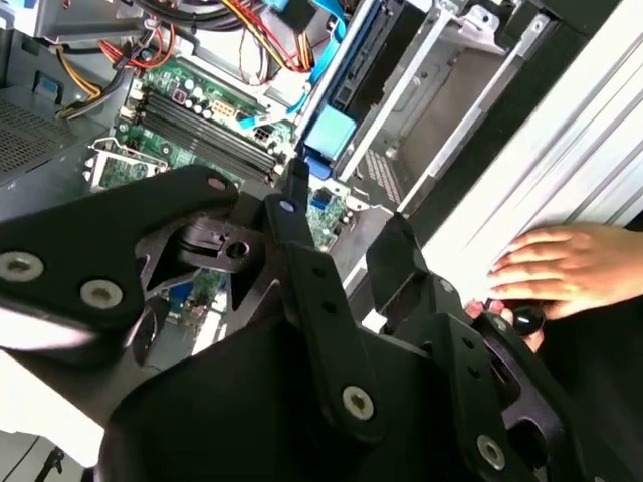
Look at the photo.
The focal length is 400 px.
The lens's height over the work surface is 39.1 centimetres.
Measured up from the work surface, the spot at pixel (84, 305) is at 34.3 centimetres.
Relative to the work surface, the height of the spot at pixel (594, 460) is 34.2 centimetres.
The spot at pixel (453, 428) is 34.6 centimetres above the work surface.
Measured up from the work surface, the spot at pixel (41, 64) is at 0.0 centimetres.
